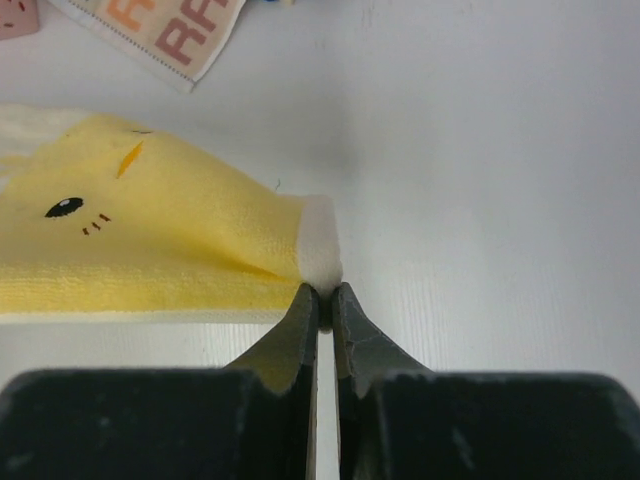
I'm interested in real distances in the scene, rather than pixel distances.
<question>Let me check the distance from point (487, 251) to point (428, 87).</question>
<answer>approximately 15.9 cm</answer>
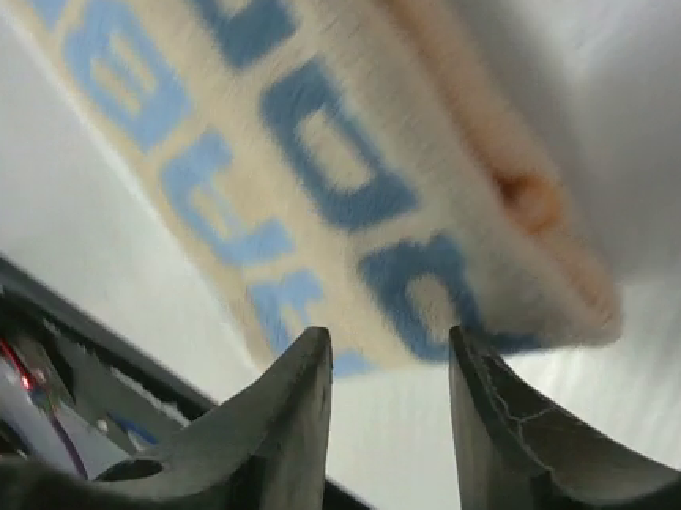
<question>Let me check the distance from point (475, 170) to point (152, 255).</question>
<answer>approximately 18.6 cm</answer>
